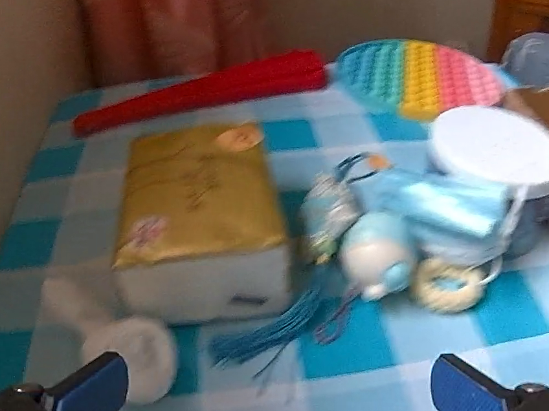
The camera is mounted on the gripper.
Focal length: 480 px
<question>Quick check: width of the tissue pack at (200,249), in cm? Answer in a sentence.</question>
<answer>A gripper closing on the tissue pack at (200,249) needs an opening of about 9.3 centimetres.</answer>
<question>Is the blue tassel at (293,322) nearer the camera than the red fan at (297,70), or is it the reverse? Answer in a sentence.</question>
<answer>In the depth comparison of the blue tassel at (293,322) and the red fan at (297,70), the closer one is the blue tassel.</answer>
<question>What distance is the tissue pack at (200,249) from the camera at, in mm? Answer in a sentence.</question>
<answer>Looking through the camera, the tissue pack at (200,249) is about 250 millimetres away.</answer>
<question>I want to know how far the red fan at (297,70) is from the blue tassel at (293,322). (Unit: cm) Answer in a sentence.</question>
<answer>The distance separating the red fan at (297,70) and the blue tassel at (293,322) is roughly 32.5 centimetres.</answer>
